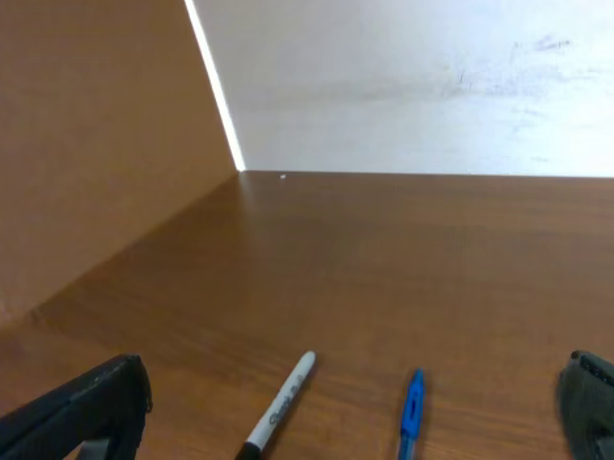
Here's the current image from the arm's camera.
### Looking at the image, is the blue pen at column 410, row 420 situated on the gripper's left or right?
right

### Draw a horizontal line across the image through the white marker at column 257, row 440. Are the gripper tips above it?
Yes.

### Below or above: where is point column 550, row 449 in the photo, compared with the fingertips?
Below.

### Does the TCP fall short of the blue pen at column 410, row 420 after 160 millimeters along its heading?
No.

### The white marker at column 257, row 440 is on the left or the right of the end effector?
left

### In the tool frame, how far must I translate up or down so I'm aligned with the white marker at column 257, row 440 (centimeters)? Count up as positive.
-17.5

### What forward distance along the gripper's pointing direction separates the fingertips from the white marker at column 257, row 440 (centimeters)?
11.4

